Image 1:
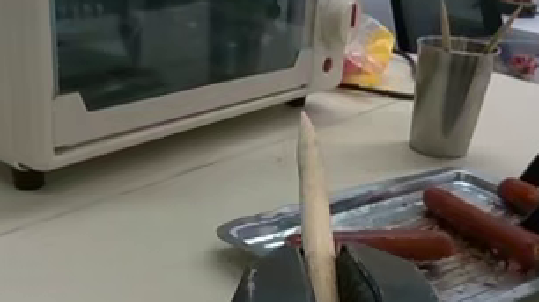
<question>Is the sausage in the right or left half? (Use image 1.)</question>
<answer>Right.</answer>
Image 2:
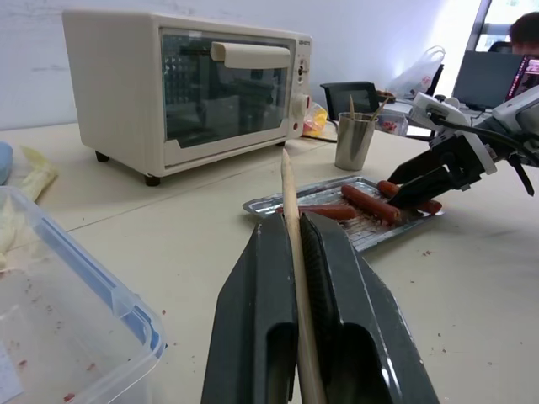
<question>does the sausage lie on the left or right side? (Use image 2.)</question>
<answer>Right.</answer>
